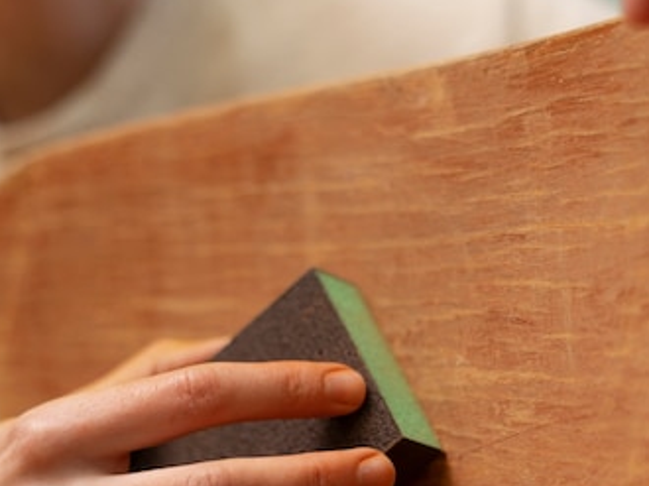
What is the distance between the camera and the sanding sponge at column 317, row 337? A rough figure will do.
about 22 inches
